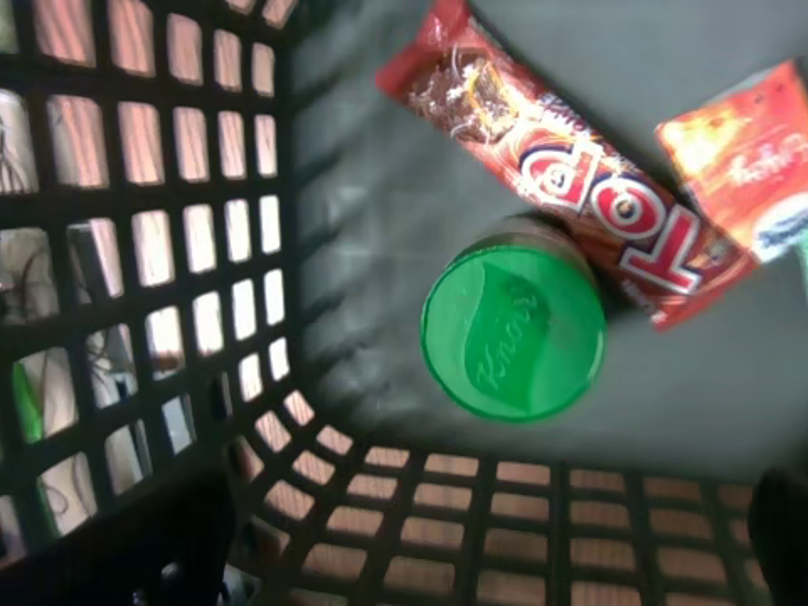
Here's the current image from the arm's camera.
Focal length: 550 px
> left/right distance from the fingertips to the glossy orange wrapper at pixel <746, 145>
Right 0.103 m.
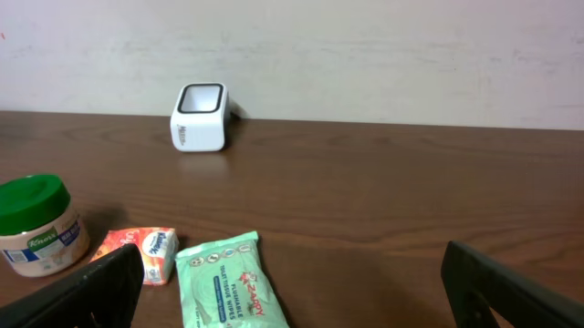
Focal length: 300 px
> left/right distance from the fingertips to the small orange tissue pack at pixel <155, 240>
Left 0.131 m.
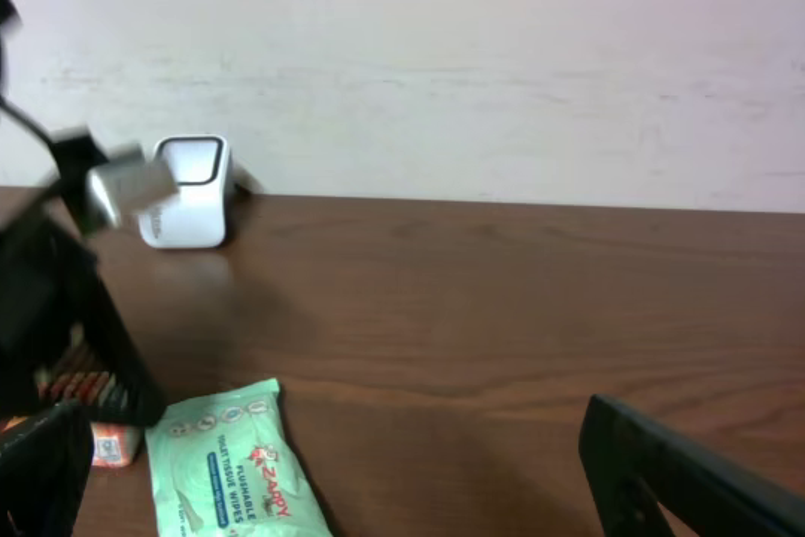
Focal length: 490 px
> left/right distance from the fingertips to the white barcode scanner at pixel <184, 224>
Left 0.150 m.
